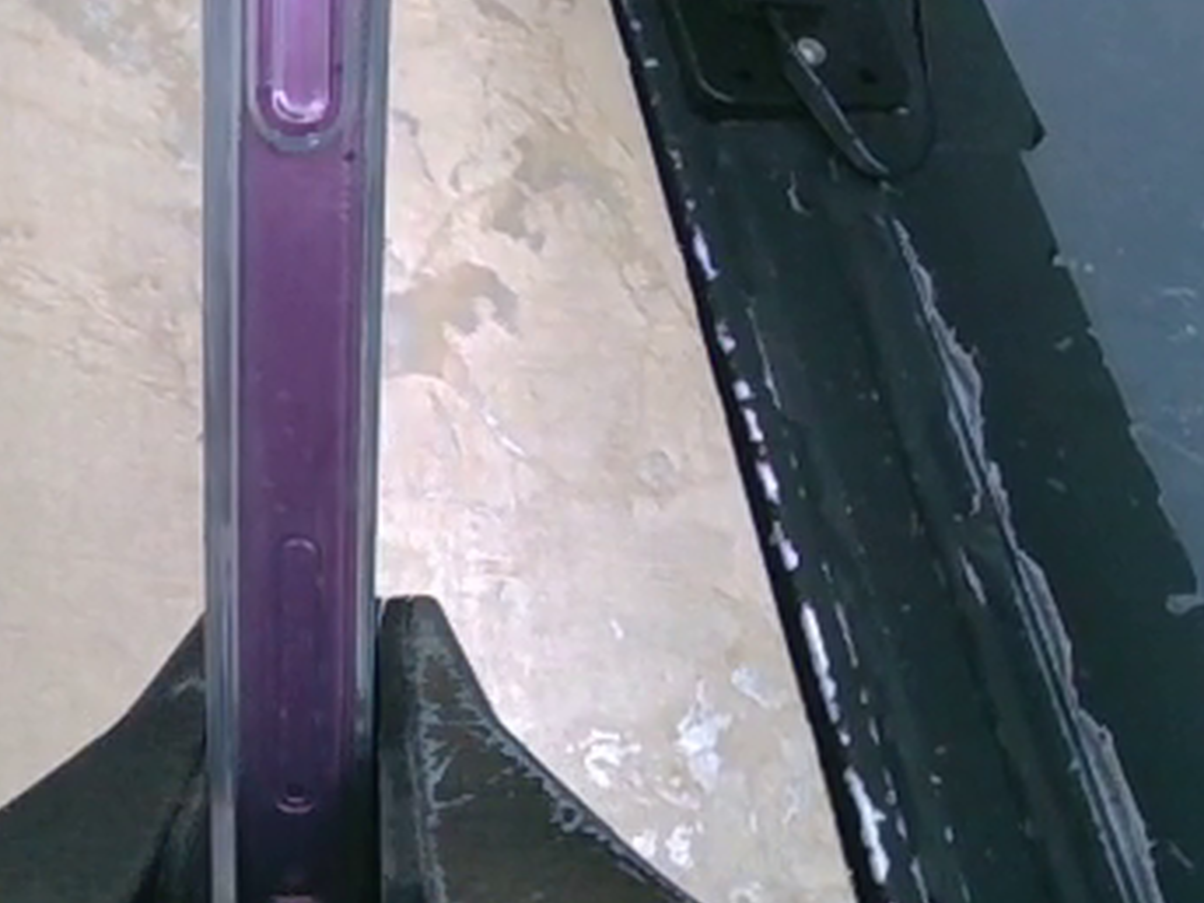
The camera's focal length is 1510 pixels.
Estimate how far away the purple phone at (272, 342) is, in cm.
8.8
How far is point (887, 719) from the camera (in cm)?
35.4
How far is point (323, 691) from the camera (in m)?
0.096
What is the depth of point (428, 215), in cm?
40.4
